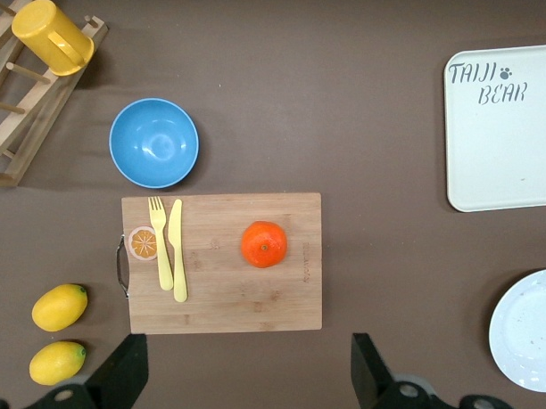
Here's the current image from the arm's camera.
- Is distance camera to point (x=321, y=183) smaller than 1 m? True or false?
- True.
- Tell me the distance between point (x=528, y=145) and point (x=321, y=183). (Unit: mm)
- Roughly 360 mm in a straight line.
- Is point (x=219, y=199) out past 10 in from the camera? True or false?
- True.
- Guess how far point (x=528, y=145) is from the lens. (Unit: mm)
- Somewhere near 588 mm.
